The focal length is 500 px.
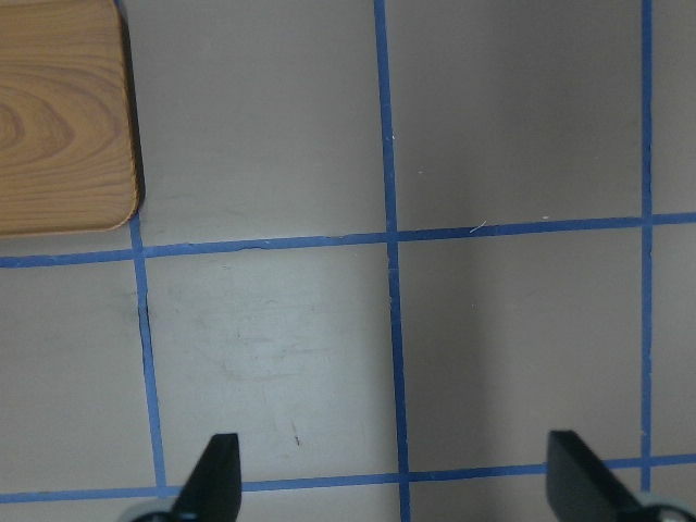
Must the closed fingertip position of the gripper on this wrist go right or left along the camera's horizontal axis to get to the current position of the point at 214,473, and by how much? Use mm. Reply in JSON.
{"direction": "left", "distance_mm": 46}

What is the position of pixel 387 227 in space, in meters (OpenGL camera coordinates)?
(0.033, 0.031, -0.476)

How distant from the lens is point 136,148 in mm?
469

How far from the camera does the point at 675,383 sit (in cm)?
49.1

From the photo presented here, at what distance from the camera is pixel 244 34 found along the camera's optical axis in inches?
18.07

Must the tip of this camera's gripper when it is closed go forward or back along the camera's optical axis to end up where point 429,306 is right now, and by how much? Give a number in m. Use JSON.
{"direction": "forward", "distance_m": 0.323}

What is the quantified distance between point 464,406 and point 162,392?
296 millimetres

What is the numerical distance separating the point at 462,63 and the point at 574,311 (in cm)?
25.7

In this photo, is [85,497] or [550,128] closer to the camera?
[550,128]

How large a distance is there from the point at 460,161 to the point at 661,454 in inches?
13.91

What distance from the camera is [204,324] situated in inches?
19.12

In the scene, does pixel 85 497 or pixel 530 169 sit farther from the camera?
pixel 85 497

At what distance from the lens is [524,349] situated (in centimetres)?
48.7

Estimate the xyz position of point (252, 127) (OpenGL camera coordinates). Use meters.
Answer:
(-0.093, 0.123, -0.467)

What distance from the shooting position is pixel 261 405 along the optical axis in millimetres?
494

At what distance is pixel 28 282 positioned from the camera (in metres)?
0.48

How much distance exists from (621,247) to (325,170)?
0.951 ft

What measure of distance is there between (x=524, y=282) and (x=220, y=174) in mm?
306

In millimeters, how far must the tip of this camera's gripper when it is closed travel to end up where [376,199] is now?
334

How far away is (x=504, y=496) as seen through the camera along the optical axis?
1.649 feet

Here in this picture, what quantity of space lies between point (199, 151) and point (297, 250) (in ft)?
0.42

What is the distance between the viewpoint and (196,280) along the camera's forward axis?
1.579 feet

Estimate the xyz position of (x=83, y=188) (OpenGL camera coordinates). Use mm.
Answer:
(-252, 67, -469)

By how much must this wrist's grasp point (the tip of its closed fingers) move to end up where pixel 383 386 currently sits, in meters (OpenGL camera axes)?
(0.018, -0.065, -0.331)
